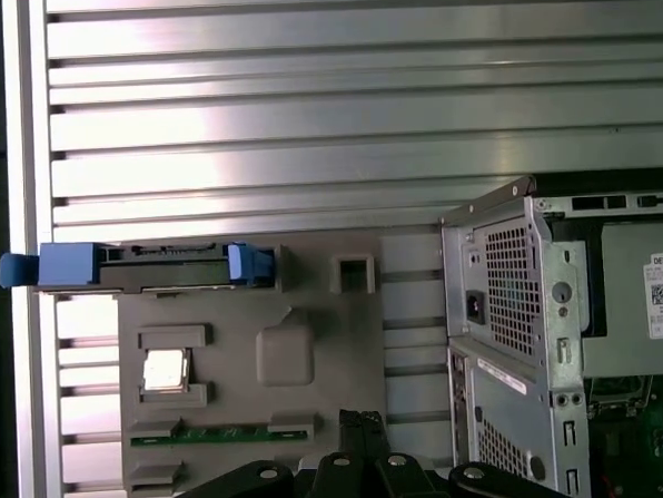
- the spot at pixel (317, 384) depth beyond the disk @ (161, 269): 145 mm
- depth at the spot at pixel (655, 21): 387 mm
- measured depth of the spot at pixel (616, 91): 384 mm
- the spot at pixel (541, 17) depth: 385 mm
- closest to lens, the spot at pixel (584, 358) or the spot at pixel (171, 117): the spot at pixel (584, 358)
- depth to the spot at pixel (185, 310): 360 mm
